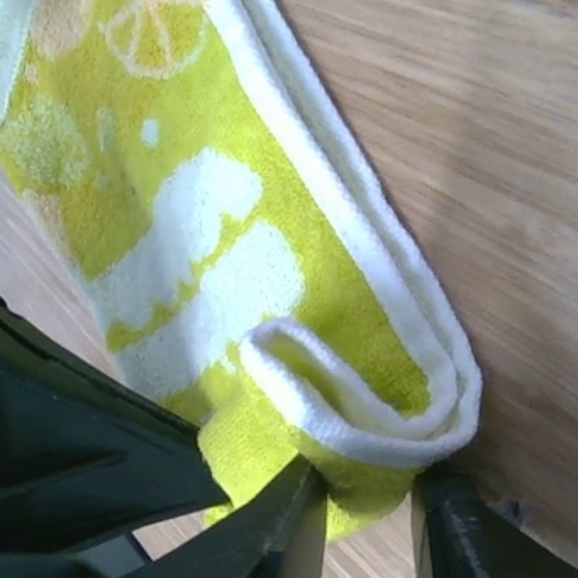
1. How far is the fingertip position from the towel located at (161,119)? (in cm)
~10.3 cm.
